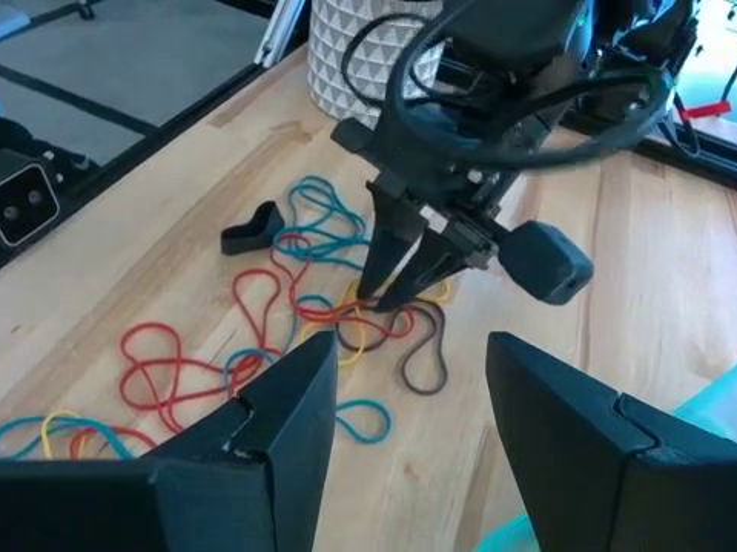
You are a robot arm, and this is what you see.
The distance from the camera to the white pot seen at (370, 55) is 17.3 in.
The horizontal offset in the image from the tool tip to the white pot is 0.7 in left.
In the eye-in-hand camera, the up/down gap between the gripper's aim and the white pot is 3.2 in up.
